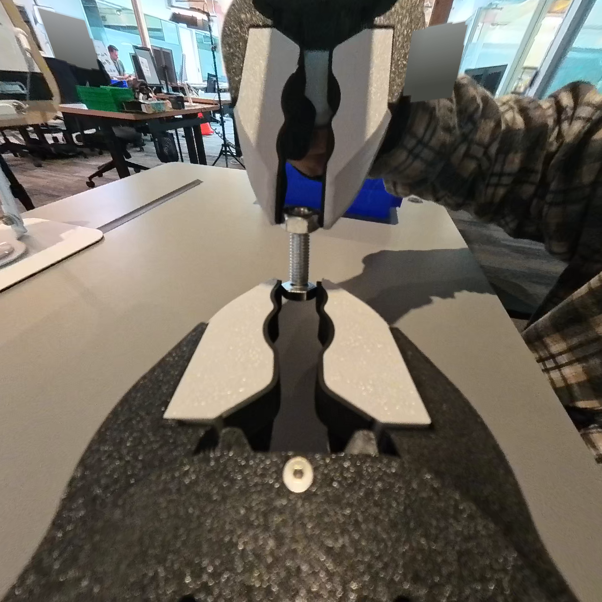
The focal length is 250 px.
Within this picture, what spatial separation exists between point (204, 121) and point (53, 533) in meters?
3.24

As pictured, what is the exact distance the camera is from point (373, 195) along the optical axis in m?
0.48

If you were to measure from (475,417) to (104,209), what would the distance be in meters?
0.61

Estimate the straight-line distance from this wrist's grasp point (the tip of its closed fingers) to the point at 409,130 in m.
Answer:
0.18

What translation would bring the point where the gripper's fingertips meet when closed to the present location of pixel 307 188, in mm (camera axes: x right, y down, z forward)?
(13, -212, 354)

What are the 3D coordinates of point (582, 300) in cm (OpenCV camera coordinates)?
(27.5, -0.1, 24.6)

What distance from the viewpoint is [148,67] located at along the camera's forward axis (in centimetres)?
262.2

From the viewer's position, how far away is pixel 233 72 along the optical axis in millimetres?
117

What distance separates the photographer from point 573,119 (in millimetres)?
245

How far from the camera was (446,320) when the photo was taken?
11.31 inches

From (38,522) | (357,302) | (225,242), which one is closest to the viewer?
(357,302)

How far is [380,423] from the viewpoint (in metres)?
0.06

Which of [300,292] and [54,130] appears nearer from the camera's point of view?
[300,292]

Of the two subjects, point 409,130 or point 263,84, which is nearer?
point 263,84

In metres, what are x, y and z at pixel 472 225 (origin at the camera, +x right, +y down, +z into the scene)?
(1.658, -0.728, 2.440)

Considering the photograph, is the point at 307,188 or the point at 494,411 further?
the point at 307,188

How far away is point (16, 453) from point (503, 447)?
1.099 feet

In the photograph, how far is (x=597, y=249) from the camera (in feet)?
0.86

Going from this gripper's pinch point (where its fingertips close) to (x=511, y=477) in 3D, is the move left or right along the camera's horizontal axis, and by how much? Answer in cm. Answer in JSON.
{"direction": "right", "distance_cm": 4.5}

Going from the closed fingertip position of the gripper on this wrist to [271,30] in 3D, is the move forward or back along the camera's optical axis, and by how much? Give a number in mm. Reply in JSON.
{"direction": "back", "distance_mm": 25}

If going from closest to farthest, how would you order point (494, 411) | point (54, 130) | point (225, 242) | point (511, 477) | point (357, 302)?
point (511, 477)
point (357, 302)
point (494, 411)
point (225, 242)
point (54, 130)

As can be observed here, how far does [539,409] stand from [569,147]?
0.25 metres

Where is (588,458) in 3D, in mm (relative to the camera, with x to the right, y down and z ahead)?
(208, 114, 183)

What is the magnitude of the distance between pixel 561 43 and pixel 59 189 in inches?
209.24

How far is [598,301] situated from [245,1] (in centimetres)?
35.7

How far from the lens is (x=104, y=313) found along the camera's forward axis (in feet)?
0.87

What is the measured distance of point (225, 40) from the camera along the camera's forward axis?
0.395 feet
